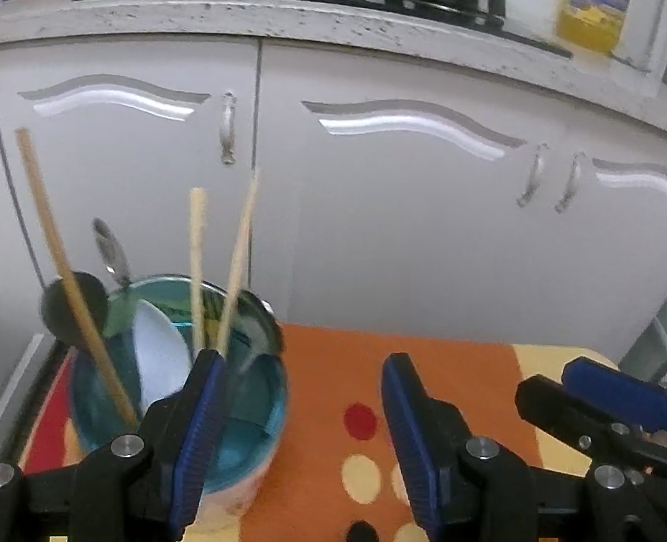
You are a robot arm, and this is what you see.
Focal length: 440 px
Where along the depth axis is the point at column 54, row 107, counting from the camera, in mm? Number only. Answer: 540
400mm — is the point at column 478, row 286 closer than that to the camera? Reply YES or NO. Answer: NO
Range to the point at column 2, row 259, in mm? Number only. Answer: 636
